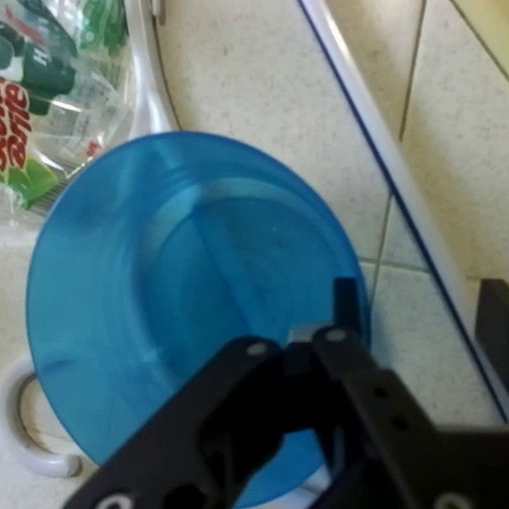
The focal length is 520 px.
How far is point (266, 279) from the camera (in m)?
0.203
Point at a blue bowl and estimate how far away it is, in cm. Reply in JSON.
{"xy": [193, 249], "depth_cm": 20.4}
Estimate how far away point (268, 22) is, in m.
0.201
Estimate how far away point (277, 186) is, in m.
0.190
